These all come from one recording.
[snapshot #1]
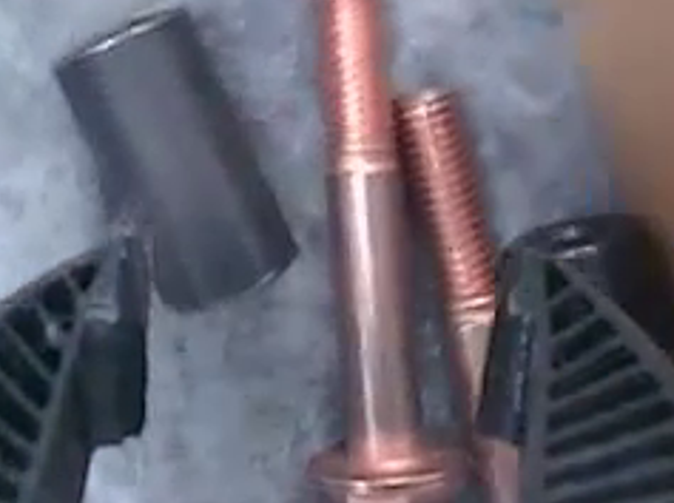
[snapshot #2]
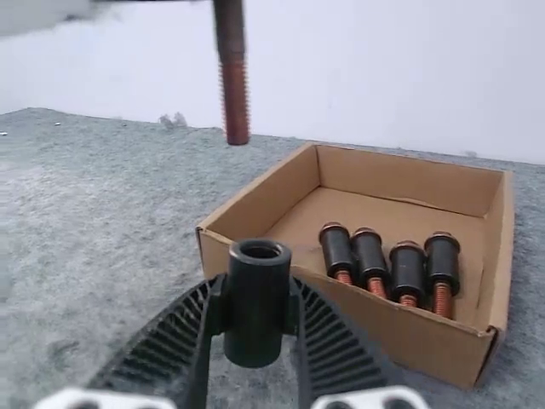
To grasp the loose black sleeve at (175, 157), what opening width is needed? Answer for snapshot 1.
0.8 in.
